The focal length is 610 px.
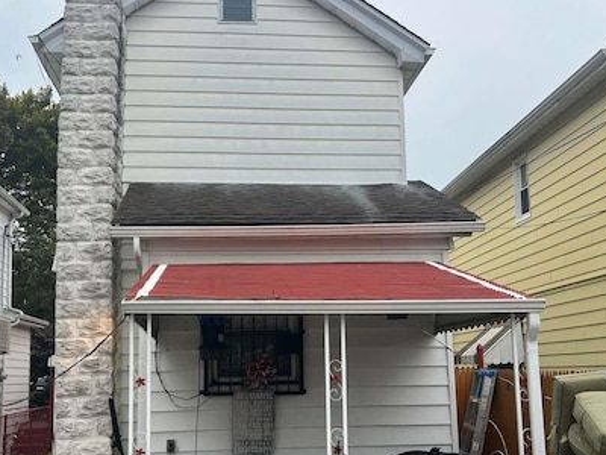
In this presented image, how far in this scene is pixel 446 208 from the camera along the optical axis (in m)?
6.94

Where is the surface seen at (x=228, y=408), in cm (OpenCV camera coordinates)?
(-79, 190, 623)

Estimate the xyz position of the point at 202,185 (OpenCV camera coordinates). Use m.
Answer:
(-1.27, -0.51, 7.66)

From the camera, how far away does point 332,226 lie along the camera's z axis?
644cm

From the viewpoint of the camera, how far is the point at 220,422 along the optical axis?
620cm

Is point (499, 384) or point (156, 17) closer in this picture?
point (499, 384)

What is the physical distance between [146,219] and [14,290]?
1979 cm

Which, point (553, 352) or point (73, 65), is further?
point (553, 352)

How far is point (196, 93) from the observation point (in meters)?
7.93

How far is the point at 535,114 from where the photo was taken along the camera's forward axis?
406 inches

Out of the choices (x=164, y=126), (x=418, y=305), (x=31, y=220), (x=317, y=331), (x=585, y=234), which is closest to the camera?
(x=418, y=305)

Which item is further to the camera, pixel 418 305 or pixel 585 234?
pixel 585 234

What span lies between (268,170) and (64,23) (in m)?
3.05

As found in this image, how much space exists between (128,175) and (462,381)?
16.4 feet

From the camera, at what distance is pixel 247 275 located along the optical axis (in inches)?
228

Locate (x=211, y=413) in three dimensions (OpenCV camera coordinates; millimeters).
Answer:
(-958, 1939, 6207)

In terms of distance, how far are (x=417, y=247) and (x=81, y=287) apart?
3756mm

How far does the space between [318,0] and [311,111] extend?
1524 mm

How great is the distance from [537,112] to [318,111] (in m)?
4.18

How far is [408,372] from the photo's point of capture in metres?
6.70

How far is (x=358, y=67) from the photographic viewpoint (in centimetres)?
835

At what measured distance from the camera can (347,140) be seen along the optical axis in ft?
26.6

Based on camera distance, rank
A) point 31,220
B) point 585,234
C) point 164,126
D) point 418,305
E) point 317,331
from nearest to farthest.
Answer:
point 418,305, point 317,331, point 164,126, point 585,234, point 31,220
